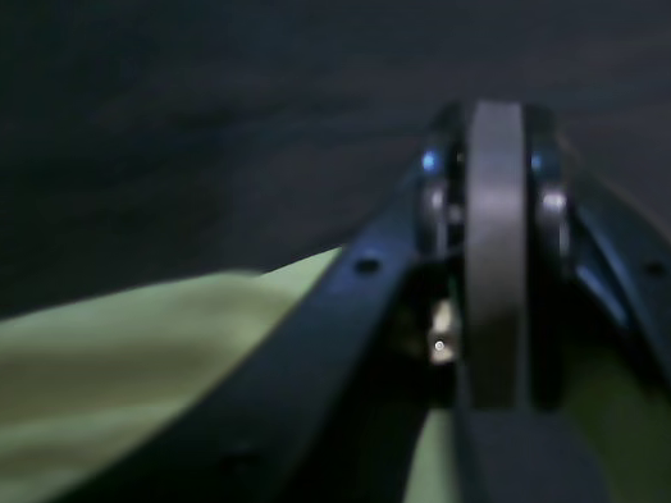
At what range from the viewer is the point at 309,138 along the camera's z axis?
0.807ft

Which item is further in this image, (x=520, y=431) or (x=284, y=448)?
(x=520, y=431)

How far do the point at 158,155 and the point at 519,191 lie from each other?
0.17 meters

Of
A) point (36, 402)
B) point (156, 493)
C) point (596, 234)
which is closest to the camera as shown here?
point (156, 493)

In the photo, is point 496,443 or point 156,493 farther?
point 496,443

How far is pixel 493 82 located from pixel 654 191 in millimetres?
78

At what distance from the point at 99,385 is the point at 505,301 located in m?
0.16

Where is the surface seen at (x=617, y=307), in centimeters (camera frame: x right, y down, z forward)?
(3.1, 0.6, 7.4)

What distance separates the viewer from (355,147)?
0.812ft

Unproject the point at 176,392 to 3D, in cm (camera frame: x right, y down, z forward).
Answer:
(-4.3, 4.0, 22.2)

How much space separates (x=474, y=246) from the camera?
0.09m

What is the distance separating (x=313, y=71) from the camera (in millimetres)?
252

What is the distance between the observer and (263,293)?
0.23 meters

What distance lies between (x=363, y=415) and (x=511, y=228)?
1.21 inches

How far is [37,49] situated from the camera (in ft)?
0.80

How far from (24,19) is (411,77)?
0.402 ft

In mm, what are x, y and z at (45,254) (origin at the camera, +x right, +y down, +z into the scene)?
(-80, 0, 228)

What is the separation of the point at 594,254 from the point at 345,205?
164 millimetres

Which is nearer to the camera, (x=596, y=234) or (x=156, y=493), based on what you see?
(x=156, y=493)

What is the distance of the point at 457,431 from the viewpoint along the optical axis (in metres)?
0.23

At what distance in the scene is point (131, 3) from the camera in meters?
0.25

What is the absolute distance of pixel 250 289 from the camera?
23.1 centimetres

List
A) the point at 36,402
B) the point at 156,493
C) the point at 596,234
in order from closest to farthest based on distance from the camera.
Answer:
1. the point at 156,493
2. the point at 596,234
3. the point at 36,402
